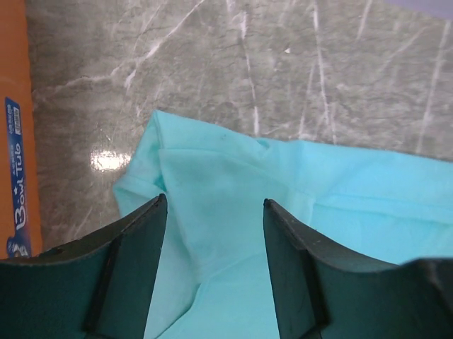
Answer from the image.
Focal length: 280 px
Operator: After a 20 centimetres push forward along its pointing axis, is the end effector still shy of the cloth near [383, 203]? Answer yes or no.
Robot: No.
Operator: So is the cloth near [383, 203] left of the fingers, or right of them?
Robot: Right.
